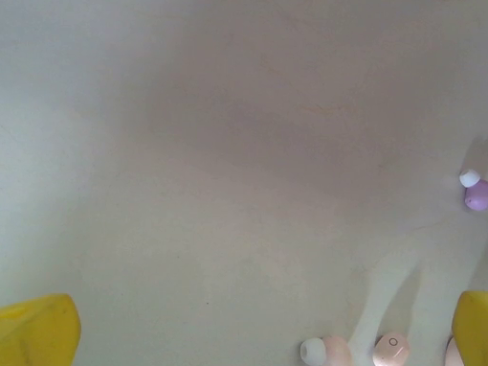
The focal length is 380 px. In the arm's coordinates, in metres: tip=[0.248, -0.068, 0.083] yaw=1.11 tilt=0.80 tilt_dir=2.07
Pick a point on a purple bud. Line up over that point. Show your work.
Purple bud: pixel (477, 194)
Going straight down, the gripper lands at: (177, 285)
Offset right in the image ≈ 0.195 m
Offset up in the image ≈ 0.044 m
Image right, in the arm's axes = (cos(yaw), sin(yaw)) = (cos(1.11), sin(1.11)) = (0.445, 0.896)
Image up, in the arm's axes = (-sin(yaw), cos(yaw)) = (-0.896, 0.445)
Move = offset right × image right + offset up × image up = 0.195 × (0.445, 0.896) + 0.044 × (-0.896, 0.445) = (0.047, 0.194) m
New position = tip + move = (0.248, -0.068) + (0.047, 0.194) = (0.295, 0.126) m
Length of the move = √(0.047² + 0.194²) = 0.200 m
Already lined up (within 0.02 m)? 0.200 ≥ 0.02, so no
